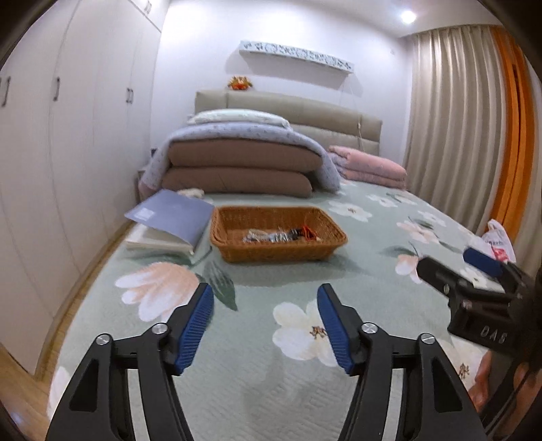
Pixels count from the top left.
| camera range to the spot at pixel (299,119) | 172 centimeters. |
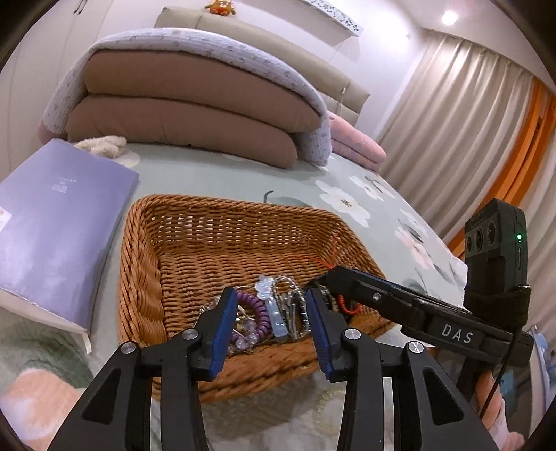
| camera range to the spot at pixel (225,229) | 24 centimeters. |
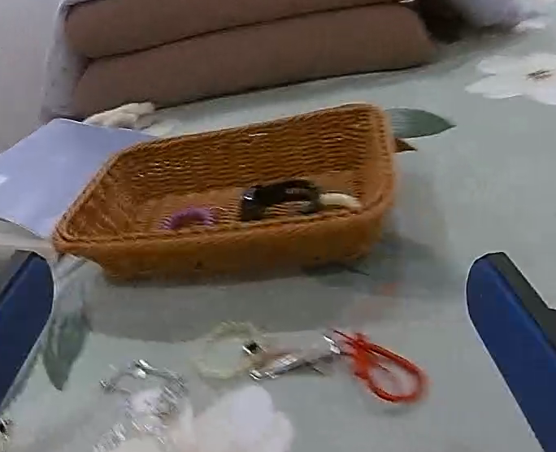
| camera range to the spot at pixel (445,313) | 32 centimeters. |
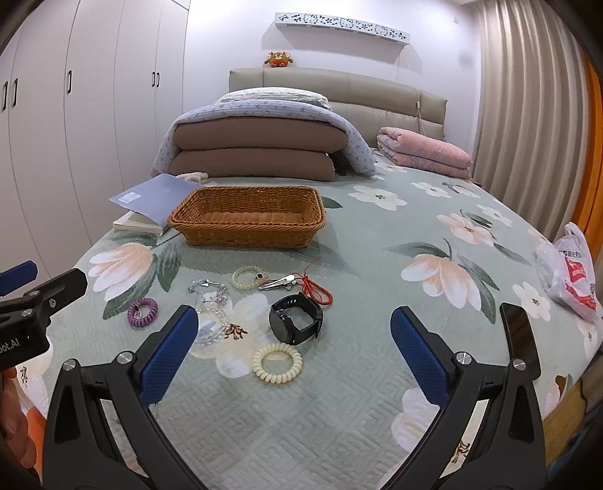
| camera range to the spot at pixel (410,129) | 162 centimeters. |
